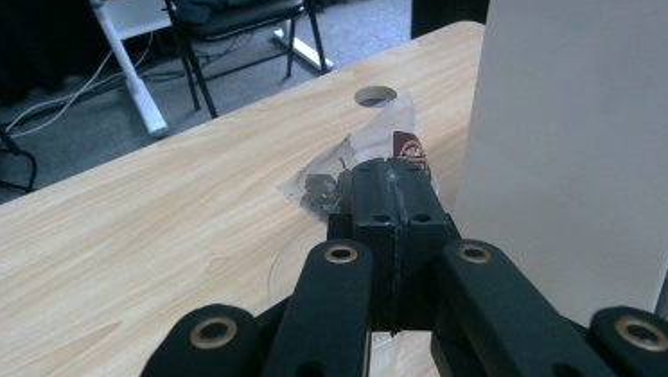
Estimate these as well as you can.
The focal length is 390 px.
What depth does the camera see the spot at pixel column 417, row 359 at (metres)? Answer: 0.238 metres
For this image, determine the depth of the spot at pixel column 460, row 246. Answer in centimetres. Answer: 7.7 centimetres
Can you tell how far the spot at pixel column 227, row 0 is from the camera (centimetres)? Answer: 113.2 centimetres
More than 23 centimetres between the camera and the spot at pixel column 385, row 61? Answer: yes
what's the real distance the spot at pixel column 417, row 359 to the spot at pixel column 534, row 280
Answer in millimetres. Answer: 87 millimetres
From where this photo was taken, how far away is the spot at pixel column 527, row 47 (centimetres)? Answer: 14.3 centimetres
